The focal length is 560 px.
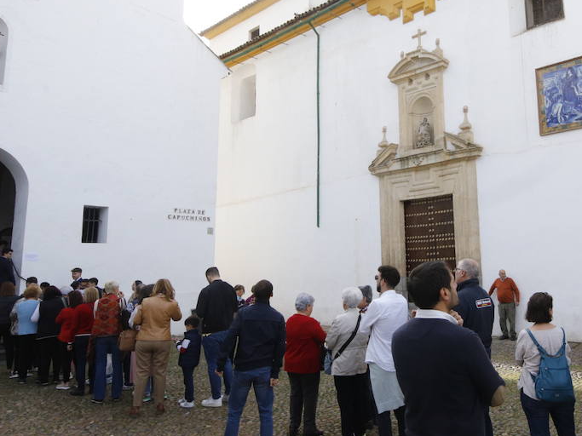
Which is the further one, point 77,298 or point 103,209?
point 103,209

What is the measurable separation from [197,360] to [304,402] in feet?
7.78

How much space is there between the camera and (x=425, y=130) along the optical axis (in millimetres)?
14100

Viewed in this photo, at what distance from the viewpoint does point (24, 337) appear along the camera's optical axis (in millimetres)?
9979

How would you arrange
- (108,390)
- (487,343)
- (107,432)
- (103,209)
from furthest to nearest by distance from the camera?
(103,209) > (108,390) > (107,432) > (487,343)

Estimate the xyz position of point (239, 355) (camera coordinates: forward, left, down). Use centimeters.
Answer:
(531, 40, 122)

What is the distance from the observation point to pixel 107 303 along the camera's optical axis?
805 cm

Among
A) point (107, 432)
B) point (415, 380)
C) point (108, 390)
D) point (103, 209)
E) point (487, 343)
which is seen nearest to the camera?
point (415, 380)

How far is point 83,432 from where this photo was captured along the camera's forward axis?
6.95 meters

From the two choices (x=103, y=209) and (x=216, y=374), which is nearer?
(x=216, y=374)

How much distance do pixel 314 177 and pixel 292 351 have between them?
461 inches

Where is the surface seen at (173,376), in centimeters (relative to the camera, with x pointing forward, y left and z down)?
(994, 179, 256)

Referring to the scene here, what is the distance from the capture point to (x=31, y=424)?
24.2ft

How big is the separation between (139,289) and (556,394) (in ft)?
21.7

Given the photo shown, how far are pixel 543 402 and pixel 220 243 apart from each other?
1744 centimetres

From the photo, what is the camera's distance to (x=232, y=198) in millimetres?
20530

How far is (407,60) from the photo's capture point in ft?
47.2

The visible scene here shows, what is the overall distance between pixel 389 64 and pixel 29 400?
443 inches

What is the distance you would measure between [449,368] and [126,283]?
12.6 metres

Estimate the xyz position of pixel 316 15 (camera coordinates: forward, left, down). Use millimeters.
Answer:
(17499, -874, -6448)

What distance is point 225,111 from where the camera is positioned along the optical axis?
21756 mm

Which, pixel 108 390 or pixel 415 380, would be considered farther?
pixel 108 390

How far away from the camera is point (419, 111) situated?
47.1ft
